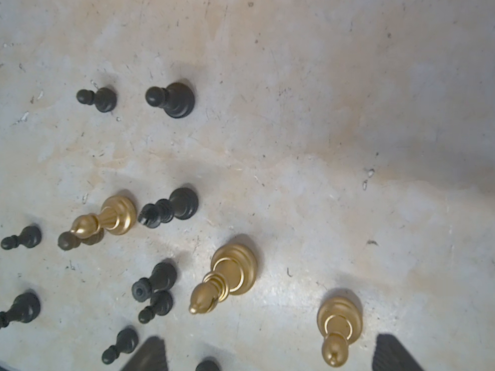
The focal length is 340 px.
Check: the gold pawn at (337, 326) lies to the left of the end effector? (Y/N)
N
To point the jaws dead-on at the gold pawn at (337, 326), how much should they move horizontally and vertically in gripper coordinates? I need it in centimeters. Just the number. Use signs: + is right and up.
[3.5, -7.6]
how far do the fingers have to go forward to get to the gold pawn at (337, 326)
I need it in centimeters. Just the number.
6.0
